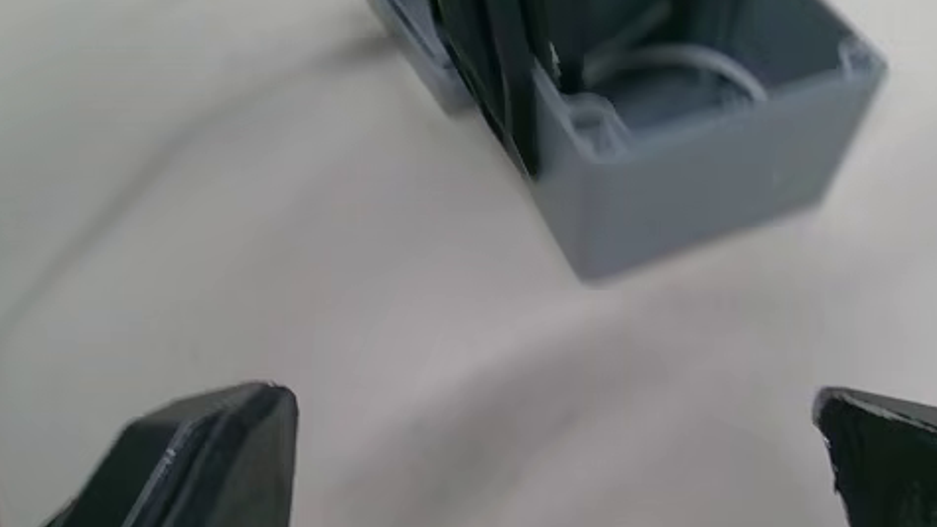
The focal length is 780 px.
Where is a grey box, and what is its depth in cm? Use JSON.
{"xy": [665, 158], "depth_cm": 16.1}
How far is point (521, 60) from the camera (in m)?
0.168
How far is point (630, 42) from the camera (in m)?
0.219
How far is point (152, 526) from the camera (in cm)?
6.3
